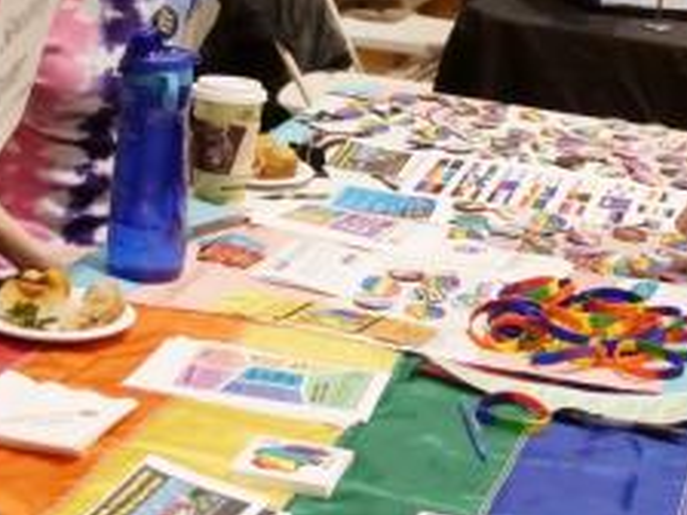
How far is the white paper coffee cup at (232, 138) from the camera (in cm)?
201.2
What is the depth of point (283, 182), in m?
2.086
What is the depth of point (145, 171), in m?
1.745
